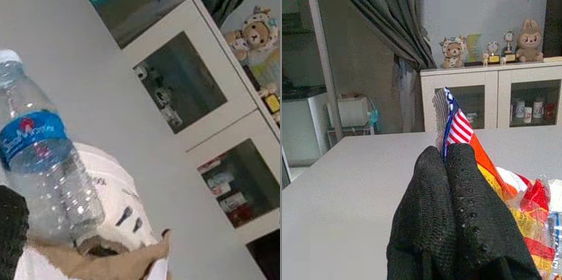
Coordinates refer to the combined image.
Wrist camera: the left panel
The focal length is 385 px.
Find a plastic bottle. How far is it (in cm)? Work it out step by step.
Pixel: (38, 175)
Opposite edges: (1, 163), (67, 135)
Size in the image = sqrt((67 - 1)^2 + (163 - 135)^2) = 72 px
Physical size: about 5.2 cm
Distance = focal length * physical size / size in the image = 385 * 5.2 / 72 = 27.8 cm
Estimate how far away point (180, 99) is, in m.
1.098
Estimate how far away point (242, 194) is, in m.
1.171
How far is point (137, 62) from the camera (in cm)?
108.4
